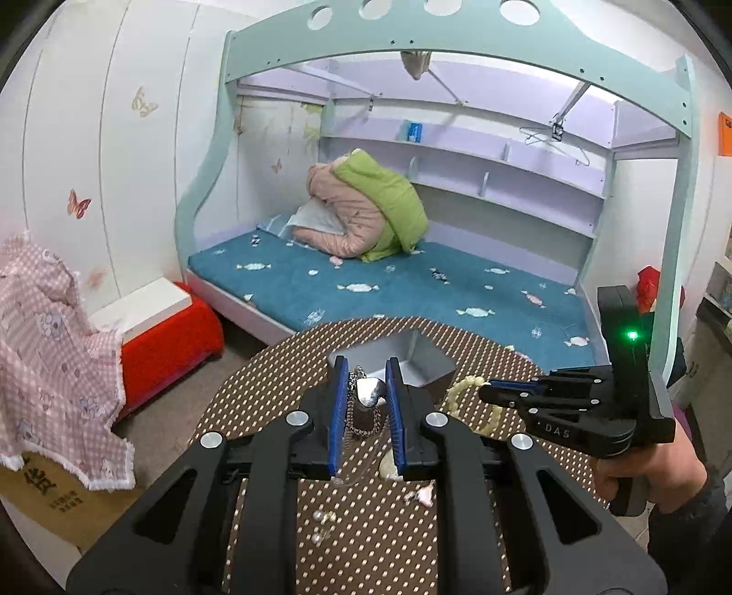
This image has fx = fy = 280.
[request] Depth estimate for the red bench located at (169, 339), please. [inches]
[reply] 37.6
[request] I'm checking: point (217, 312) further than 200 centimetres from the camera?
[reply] no
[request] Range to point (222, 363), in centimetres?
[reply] 124.5
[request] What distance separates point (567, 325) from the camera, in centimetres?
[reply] 106.2
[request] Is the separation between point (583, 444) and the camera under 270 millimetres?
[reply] yes
